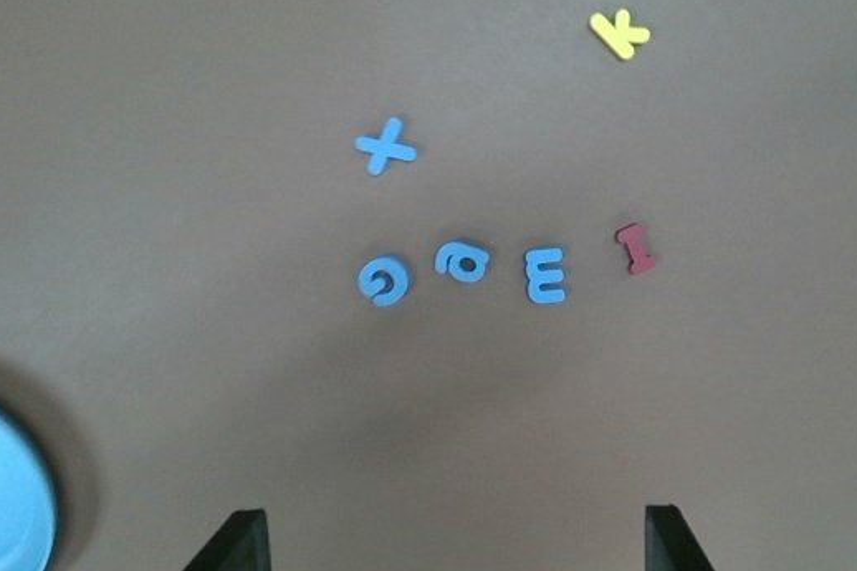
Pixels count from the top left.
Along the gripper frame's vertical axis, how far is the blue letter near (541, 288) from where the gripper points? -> up: 0.026 m
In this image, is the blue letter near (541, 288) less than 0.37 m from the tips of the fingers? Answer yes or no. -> yes
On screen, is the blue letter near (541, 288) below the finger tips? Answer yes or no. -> no
